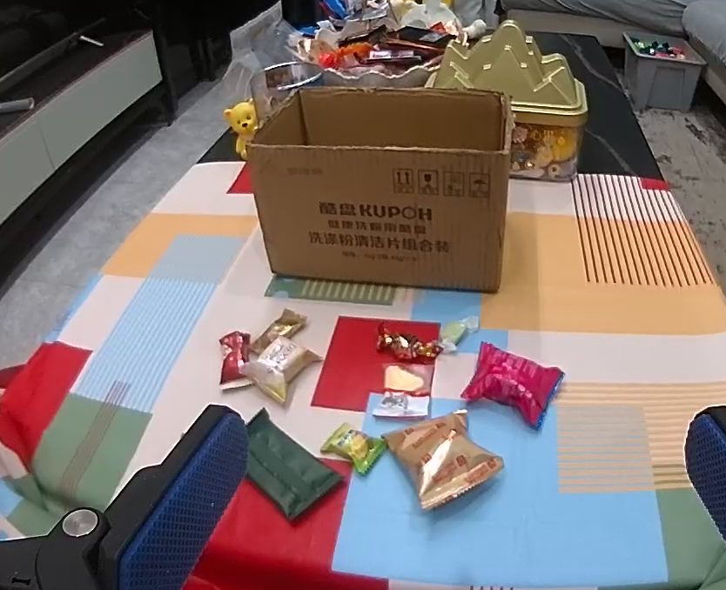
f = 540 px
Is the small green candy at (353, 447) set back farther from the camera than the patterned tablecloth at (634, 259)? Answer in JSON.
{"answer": false}

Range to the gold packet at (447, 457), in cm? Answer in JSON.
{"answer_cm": 34.6}

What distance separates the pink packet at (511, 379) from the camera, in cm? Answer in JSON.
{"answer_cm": 39.5}

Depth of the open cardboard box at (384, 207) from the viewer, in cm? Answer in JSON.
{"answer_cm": 46.5}

